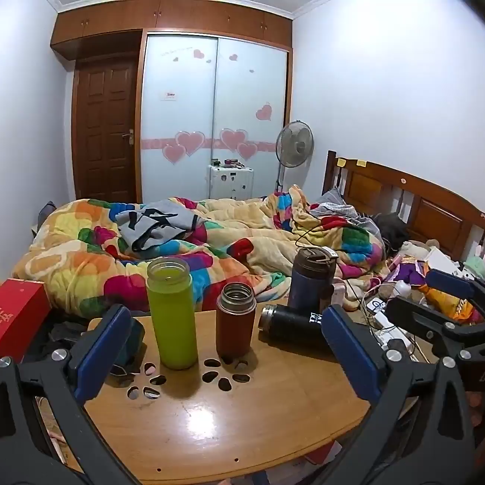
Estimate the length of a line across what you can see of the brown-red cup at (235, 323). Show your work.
Real size ~ 5.8 cm
Edges: (215, 322), (253, 324)
Size in pixels = sqrt((253 - 215)**2 + (324 - 322)**2) = 38 px
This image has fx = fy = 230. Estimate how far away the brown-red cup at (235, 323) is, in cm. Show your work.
Depth = focal length * real size / size in pixels = 230 * 5.8 / 38 = 35.1 cm
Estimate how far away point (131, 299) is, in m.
0.573
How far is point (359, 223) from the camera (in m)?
0.892
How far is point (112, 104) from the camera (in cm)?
212.8
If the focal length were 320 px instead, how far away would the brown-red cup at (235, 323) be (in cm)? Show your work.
Depth = focal length * real size / size in pixels = 320 * 5.8 / 38 = 48.8 cm
